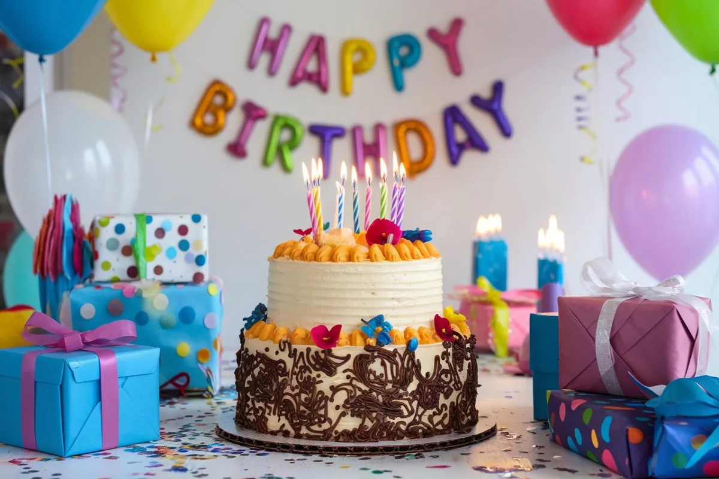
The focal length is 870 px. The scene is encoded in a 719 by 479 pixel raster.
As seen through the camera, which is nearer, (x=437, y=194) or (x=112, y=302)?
(x=112, y=302)

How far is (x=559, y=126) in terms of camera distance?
4.70 meters

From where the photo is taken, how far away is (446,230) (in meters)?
4.72

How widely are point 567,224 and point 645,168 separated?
3.36 ft

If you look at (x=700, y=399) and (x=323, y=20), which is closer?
(x=700, y=399)

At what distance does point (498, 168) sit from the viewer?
15.4 feet

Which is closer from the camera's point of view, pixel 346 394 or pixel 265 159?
pixel 346 394

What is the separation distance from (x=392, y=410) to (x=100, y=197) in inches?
78.8

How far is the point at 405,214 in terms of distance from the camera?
15.6 feet

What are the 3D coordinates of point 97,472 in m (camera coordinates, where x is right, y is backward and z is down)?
(-0.65, -2.18, 0.58)

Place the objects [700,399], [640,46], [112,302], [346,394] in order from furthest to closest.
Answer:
[640,46]
[112,302]
[346,394]
[700,399]

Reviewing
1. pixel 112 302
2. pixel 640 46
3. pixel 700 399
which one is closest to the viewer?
pixel 700 399

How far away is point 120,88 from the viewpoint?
4629 millimetres

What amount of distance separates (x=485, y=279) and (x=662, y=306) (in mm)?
1828

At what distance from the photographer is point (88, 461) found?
2301mm

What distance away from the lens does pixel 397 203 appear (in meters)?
2.67

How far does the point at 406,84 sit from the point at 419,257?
232 cm

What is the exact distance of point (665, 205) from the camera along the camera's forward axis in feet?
12.0

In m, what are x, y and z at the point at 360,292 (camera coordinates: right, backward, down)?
(0.00, -2.44, 0.15)

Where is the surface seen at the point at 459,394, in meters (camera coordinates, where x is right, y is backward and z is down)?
(0.29, -2.52, 0.45)

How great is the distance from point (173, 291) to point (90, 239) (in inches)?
16.5

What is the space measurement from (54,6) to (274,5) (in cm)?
155

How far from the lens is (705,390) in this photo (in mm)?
2074
